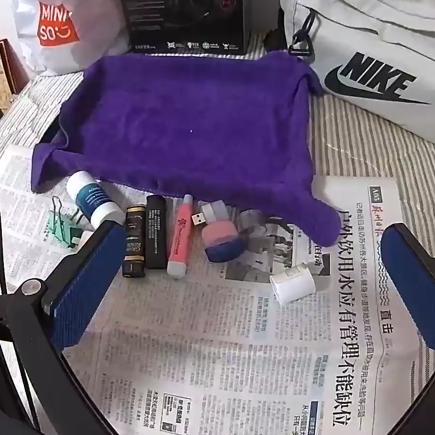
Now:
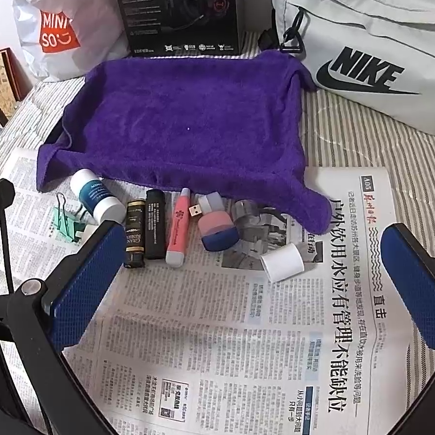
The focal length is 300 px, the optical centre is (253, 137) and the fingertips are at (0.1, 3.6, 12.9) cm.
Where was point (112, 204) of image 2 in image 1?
[110, 210]
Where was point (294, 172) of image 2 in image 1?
[301, 181]
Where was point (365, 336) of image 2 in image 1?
[372, 352]
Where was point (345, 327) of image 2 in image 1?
[352, 343]
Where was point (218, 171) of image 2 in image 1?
[223, 178]
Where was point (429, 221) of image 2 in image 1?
out of view
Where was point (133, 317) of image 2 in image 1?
[133, 330]
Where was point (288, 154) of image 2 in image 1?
[295, 162]
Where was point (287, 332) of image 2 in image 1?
[294, 348]
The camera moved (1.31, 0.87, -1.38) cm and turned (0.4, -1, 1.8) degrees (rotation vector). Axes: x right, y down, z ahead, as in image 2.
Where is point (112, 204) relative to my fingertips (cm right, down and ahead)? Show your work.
In image 1: (110, 210)
Lens distortion: too large to triangulate
Estimated depth ≈ 27.8 cm
Right of the camera ≈ -14.5 cm
Down from the camera ≈ 6.8 cm
From the fingertips = (right, down, depth) - fingertips = (-14.5, 6.8, 27.8) - (0.1, 3.6, 12.9) = (-14.6, 3.2, 14.9) cm
Between the fingers? no
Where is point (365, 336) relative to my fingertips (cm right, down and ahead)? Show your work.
In image 1: (372, 352)
Lens distortion: too large to triangulate
Estimated depth ≈ 20.1 cm
Right of the camera ≈ 9.5 cm
Down from the camera ≈ 16.9 cm
From the fingertips = (right, down, depth) - fingertips = (9.5, 16.9, 20.1) - (0.1, 3.6, 12.9) = (9.4, 13.3, 7.2) cm
Between the fingers? no
